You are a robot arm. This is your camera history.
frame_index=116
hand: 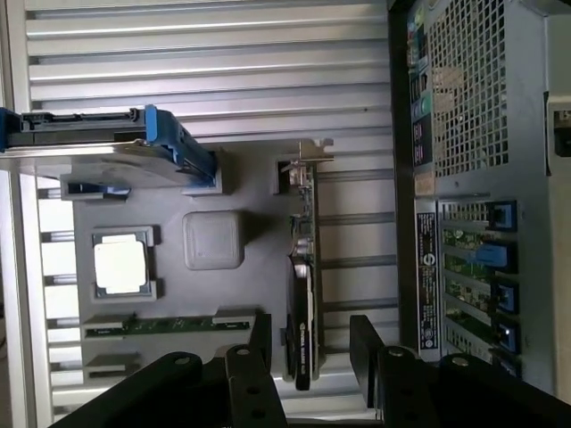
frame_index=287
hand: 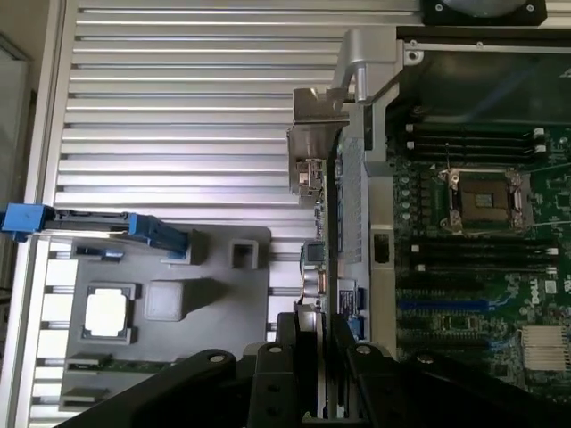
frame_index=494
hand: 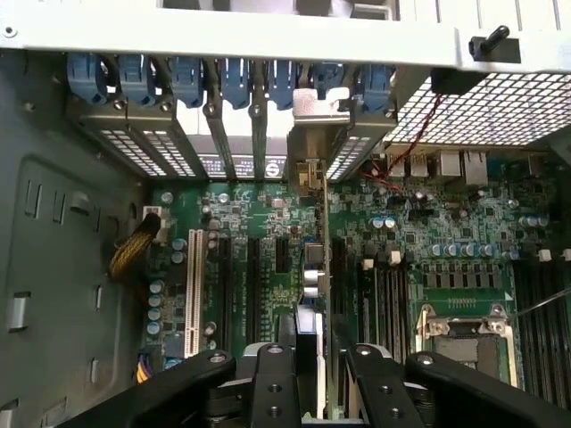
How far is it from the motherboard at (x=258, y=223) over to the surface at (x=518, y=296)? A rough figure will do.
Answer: 20 centimeters
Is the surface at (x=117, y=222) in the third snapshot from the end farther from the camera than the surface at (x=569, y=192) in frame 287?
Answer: no
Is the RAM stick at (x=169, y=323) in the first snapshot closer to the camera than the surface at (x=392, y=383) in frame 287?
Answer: no
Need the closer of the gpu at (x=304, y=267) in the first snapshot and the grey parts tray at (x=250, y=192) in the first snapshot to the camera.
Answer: the gpu
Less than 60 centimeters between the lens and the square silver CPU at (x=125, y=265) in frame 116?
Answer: yes
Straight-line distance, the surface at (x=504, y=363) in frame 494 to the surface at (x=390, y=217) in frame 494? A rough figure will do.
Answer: 14 centimeters
